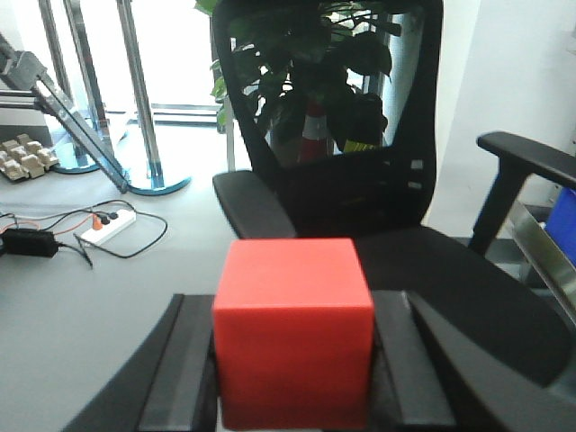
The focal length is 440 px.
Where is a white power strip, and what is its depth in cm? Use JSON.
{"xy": [106, 228], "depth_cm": 176.8}
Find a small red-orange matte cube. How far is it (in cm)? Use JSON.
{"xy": [292, 328], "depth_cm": 9.5}
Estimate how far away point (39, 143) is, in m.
2.22
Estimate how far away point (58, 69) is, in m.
1.75
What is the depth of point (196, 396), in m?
0.09
